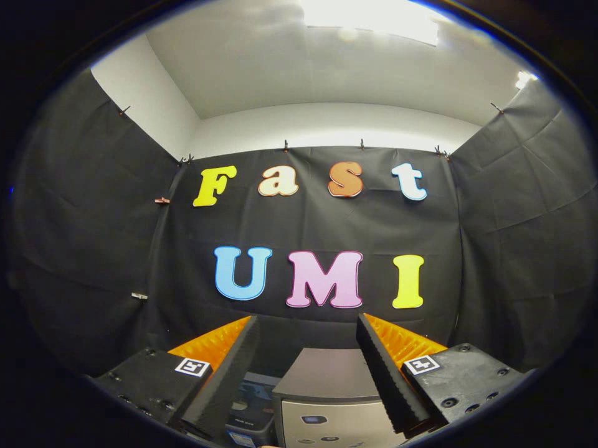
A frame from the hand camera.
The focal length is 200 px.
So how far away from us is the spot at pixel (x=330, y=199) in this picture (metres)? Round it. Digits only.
1.12
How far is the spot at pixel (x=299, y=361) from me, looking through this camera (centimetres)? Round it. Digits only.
44
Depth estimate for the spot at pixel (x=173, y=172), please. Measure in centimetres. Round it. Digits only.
138
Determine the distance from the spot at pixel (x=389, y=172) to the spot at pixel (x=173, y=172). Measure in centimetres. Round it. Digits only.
159
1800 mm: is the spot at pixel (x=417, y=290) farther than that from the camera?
no
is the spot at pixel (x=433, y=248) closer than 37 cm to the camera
no
